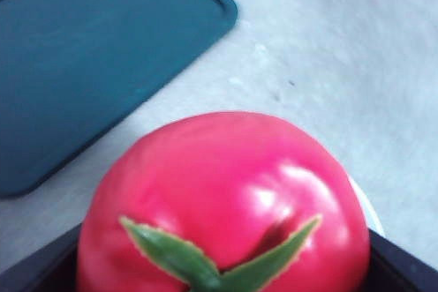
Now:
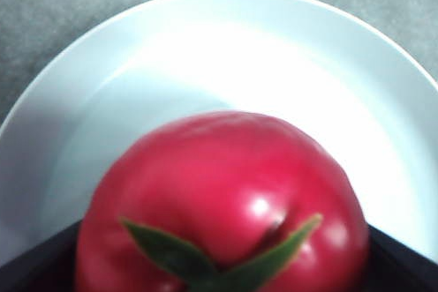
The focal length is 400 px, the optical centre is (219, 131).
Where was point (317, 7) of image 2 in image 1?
hidden
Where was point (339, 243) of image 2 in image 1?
moved
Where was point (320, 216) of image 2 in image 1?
moved
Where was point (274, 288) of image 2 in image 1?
moved
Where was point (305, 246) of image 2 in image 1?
moved
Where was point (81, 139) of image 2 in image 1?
hidden
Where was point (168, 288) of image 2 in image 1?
moved
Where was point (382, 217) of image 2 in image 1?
hidden
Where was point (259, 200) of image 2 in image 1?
moved
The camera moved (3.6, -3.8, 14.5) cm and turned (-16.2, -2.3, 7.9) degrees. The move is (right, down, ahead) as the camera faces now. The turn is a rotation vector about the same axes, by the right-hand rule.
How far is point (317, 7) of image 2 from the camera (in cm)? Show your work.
Match in image 1: hidden, so can't triangulate
Estimated depth ≈ 16.1 cm
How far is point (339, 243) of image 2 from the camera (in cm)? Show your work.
Match in image 1: it moved, so can't triangulate
Estimated depth ≈ 8.5 cm
